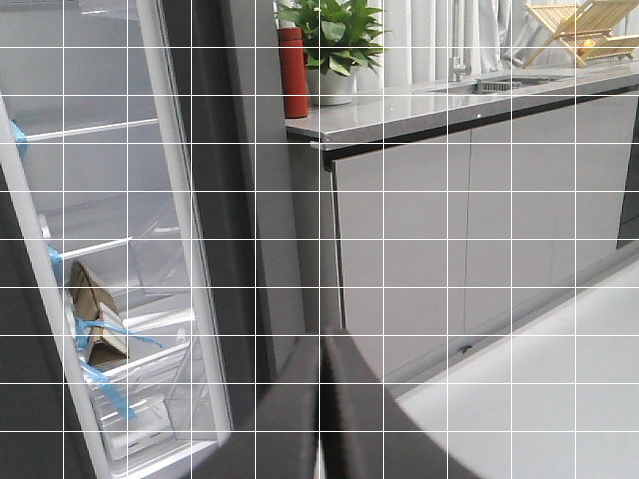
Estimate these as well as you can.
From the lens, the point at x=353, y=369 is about 0.09 m away.
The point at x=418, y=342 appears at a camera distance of 1.52 m.
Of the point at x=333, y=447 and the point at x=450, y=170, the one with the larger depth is the point at x=450, y=170.
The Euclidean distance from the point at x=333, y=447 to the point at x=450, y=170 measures 1.41 m.
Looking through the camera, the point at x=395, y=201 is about 1.32 m away.
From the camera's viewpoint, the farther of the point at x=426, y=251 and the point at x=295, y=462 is the point at x=426, y=251.
